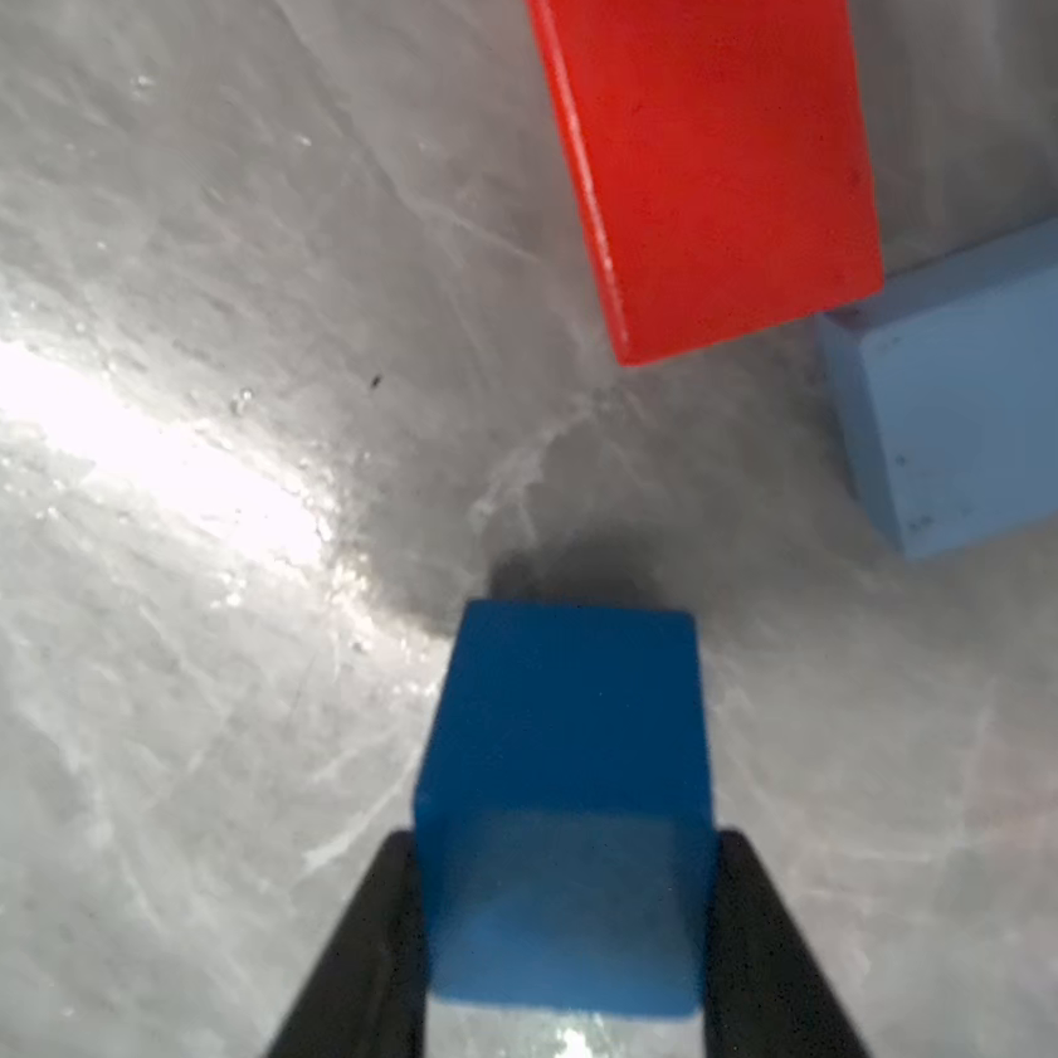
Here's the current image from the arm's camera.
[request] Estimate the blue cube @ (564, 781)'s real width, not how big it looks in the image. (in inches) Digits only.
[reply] 1.2
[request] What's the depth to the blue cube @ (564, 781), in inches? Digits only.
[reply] 3.4
